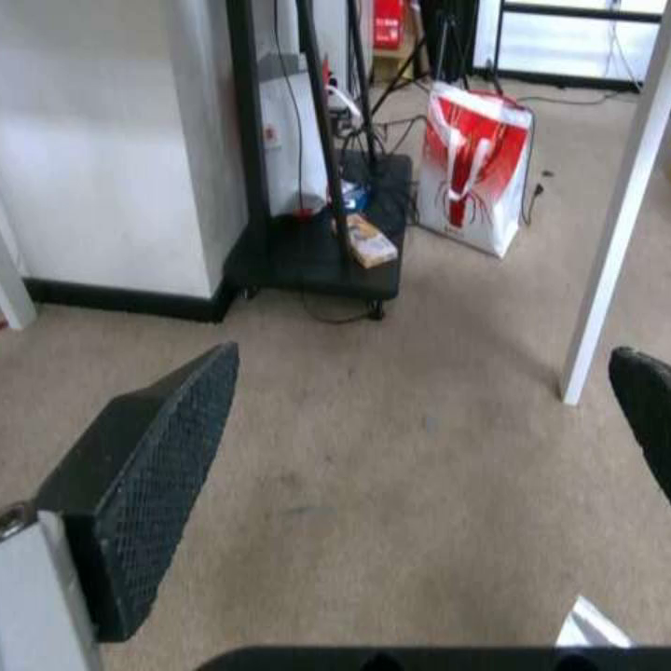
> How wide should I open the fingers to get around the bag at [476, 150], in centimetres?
29.5 centimetres
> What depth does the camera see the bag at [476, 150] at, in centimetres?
121.9 centimetres
